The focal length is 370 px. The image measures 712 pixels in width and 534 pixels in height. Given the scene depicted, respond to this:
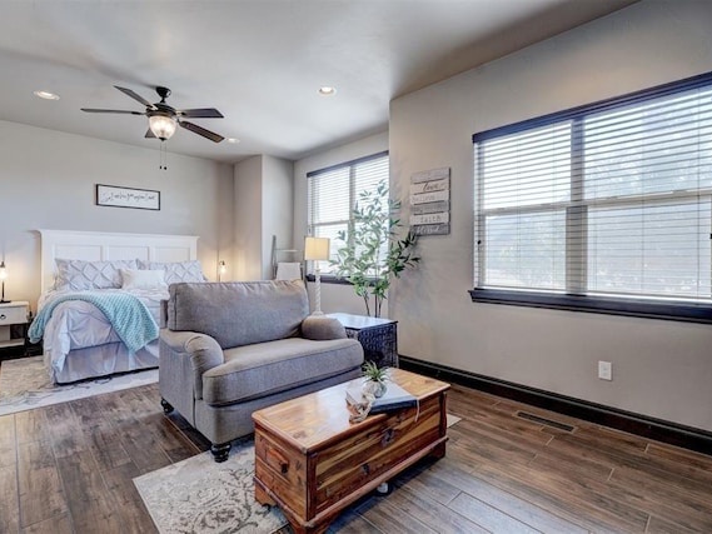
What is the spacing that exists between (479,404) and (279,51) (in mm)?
3114

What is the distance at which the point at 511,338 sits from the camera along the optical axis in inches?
117

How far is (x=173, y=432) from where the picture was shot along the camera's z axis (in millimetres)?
2383

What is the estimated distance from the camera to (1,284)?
440 cm

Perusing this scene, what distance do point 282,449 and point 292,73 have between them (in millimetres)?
2967

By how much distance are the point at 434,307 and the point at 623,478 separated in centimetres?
181

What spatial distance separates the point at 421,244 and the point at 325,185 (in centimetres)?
238

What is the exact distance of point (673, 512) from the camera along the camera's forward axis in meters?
1.67

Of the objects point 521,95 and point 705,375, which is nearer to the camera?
point 705,375

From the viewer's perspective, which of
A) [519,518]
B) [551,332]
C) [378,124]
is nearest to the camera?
[519,518]

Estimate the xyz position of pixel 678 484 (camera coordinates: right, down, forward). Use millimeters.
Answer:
(1591, 1073, 1871)

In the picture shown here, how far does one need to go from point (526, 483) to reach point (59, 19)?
3975 millimetres

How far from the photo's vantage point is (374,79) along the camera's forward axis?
3.34 metres

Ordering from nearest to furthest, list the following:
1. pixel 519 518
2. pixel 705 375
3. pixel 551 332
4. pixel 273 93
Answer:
pixel 519 518 → pixel 705 375 → pixel 551 332 → pixel 273 93

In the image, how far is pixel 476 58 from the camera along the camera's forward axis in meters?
2.99

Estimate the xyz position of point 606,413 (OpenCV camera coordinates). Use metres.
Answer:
(1.65, 0.97, 2.50)

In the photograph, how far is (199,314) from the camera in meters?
2.45

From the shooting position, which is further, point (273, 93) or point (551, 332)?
point (273, 93)

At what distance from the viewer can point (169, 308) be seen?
2.49 metres

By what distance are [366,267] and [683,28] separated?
2995 mm

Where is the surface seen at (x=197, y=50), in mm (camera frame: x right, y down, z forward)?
(-1218, -1659, 2853)

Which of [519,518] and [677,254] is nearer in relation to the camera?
[519,518]

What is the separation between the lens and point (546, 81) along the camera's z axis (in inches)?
109
